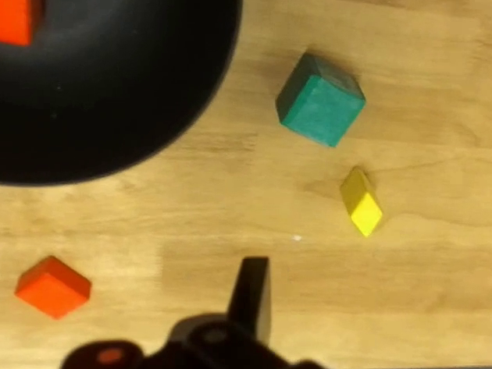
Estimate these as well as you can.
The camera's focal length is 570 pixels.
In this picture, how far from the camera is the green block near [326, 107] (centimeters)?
29.1 cm or so.
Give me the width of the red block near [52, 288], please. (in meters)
Roughly 0.038 m.
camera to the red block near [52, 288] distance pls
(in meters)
The camera is 0.344 m from the red block near [52, 288].
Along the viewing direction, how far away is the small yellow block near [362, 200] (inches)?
Roughly 13.1 in.
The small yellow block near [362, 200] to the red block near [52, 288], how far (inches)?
Close to 7.6 in.
